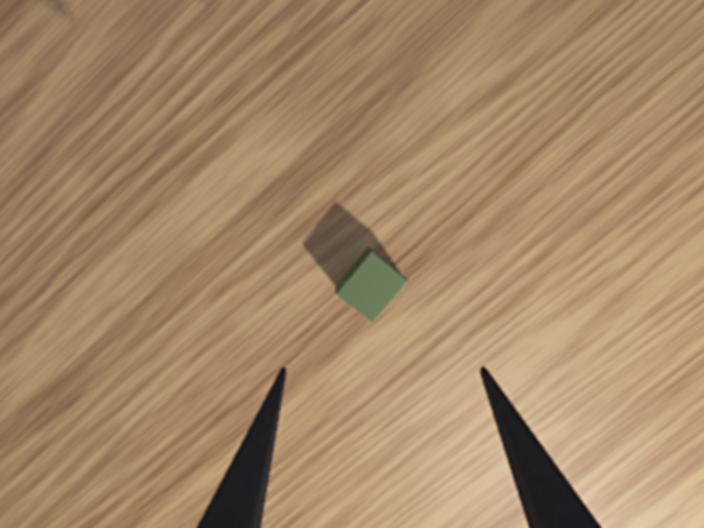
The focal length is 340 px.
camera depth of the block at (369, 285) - 8.6 in.
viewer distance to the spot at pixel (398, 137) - 8.9 in.
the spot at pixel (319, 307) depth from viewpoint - 9.5 in.
